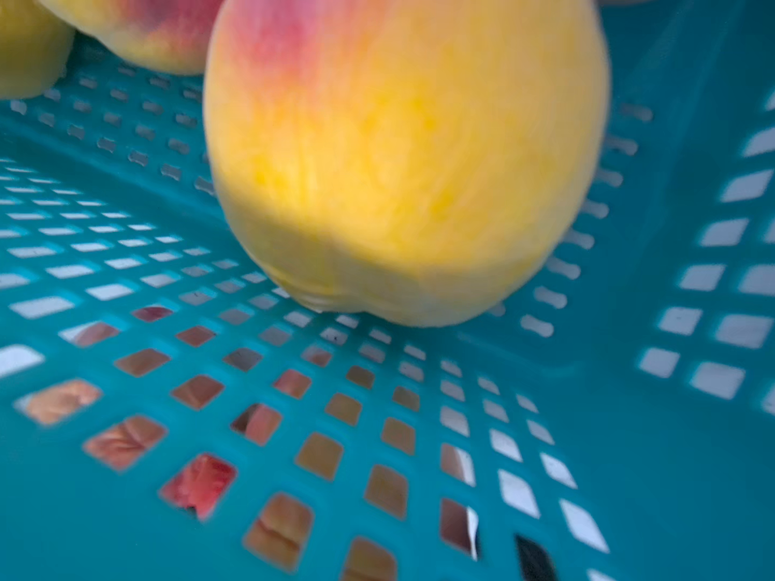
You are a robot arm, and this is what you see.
<question>From the gripper's perspective, how far above or below its aim is the peach seen at (x=405, y=124) (centimetres)?</question>
<answer>up: 8.9</answer>
<question>The peach seen at (x=405, y=124): left or right of the hand?</question>
<answer>right</answer>
